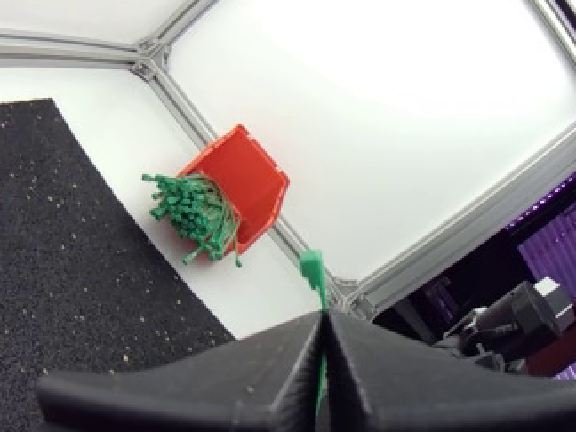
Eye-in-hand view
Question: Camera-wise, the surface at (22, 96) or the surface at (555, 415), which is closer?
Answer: the surface at (555, 415)

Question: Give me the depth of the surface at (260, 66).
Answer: 0.798 metres

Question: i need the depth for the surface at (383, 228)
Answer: 0.848 metres

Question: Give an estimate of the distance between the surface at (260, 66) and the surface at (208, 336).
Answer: 0.561 metres

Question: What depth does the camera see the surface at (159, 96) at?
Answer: 0.816 metres

